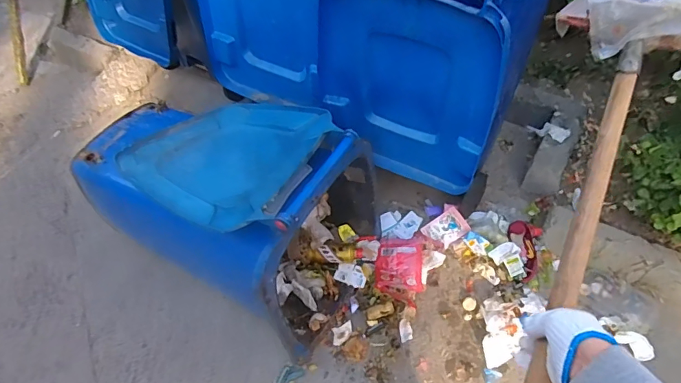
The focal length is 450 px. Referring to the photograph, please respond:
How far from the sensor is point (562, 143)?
188.6 cm

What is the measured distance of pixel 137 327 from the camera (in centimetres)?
161.0

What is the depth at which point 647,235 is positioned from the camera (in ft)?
5.302

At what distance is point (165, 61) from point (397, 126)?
1150mm

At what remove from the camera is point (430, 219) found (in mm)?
1847

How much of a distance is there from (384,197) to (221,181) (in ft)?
2.756

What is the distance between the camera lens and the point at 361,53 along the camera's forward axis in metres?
1.369

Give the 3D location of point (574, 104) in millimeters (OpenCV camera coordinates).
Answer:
(1077, -398, 2061)

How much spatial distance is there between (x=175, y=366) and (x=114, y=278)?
0.439 metres

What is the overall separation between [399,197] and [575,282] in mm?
1317

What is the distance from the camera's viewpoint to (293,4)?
59.69 inches

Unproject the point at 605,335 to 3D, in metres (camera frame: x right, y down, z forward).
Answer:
(0.274, 0.149, 0.463)

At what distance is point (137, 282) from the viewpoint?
169.5 cm

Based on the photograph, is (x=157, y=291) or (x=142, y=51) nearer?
(x=157, y=291)

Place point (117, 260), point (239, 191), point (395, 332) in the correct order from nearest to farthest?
1. point (239, 191)
2. point (395, 332)
3. point (117, 260)

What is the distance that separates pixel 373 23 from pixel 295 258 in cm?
84.0

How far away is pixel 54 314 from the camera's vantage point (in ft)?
5.416

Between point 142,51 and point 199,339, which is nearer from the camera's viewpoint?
point 199,339

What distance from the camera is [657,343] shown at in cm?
151.8

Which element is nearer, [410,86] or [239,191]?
[239,191]

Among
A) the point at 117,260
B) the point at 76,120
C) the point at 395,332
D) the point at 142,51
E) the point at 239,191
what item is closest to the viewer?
the point at 239,191

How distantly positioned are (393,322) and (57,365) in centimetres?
115.2

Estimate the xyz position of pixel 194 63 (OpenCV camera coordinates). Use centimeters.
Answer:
(-79.6, -69.7, 244.9)
